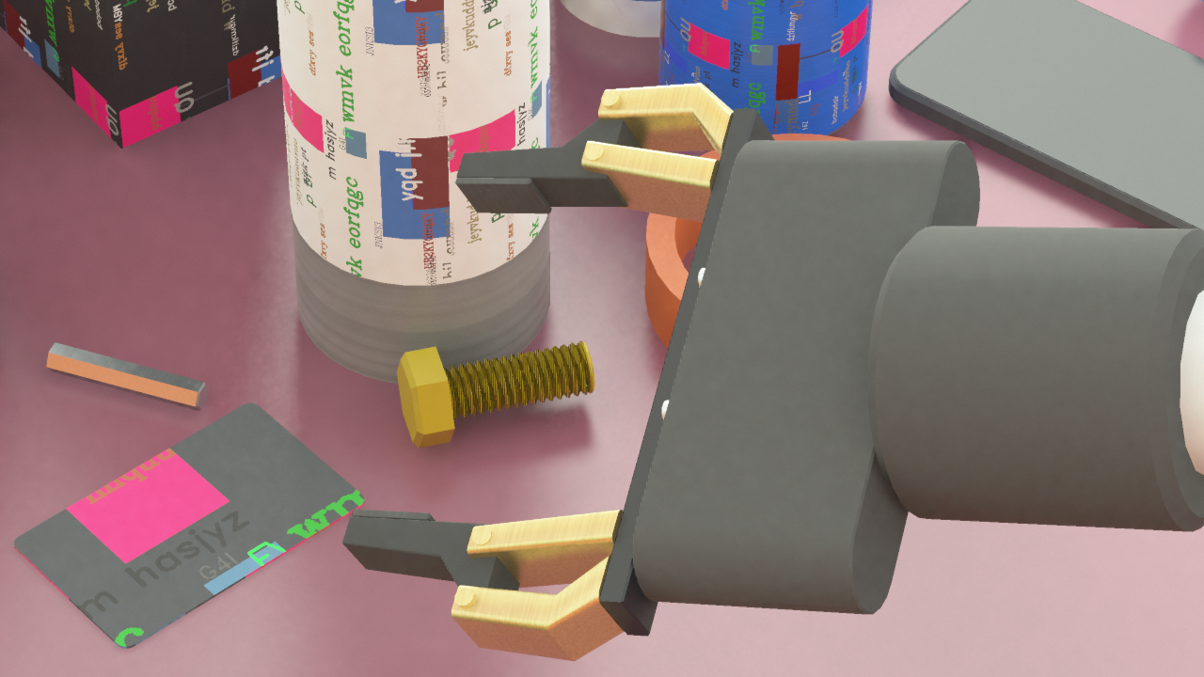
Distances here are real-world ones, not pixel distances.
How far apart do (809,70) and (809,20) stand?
0.065ft

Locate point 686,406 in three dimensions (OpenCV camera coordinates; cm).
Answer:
(1.8, 1.5, 83.1)

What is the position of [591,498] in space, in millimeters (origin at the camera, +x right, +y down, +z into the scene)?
(-3, 46, 1083)

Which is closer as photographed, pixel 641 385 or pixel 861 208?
pixel 861 208

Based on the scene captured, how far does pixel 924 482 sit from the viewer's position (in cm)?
80.3

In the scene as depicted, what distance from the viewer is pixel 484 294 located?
1.098 meters

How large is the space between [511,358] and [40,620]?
15.6 centimetres

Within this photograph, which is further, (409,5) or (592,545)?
(409,5)

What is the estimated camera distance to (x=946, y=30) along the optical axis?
122.4 centimetres

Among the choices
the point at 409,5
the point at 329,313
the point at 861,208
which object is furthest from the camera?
the point at 329,313

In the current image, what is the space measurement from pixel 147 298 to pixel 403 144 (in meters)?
0.129

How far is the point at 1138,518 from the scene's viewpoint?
31.15 inches

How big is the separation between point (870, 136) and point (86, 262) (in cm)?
24.8

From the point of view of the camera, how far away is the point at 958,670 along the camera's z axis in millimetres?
1037

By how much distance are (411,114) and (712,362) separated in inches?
9.17

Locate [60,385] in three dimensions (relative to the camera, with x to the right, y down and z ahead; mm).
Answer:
(-159, 14, 1115)

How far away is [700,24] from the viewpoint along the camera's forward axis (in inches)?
45.77

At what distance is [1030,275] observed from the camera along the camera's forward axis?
0.791m

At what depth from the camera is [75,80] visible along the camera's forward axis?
3.930 feet

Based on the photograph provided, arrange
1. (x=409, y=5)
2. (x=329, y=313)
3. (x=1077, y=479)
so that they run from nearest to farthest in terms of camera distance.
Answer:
(x=1077, y=479) → (x=409, y=5) → (x=329, y=313)

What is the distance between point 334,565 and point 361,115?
0.126m

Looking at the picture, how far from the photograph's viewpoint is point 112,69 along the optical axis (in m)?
1.168

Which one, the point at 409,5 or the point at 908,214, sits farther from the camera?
the point at 409,5
